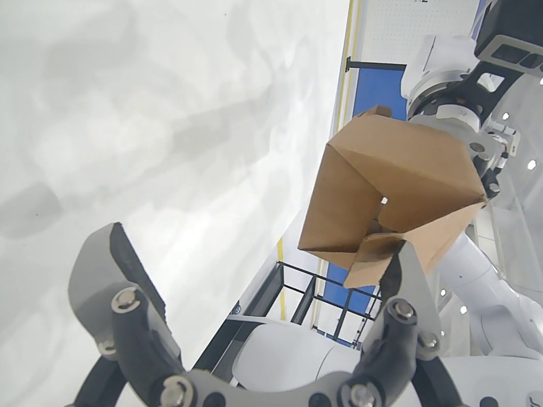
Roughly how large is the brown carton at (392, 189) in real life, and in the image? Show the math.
Actual span ≈ 11.5 cm
Edge pixels: (334, 263), (440, 131)
Span in the image = √((440 - 334)² + (263 - 131)²) = 169 px
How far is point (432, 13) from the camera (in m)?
1.994
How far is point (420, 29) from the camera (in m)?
2.110
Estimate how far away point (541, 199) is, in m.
3.800
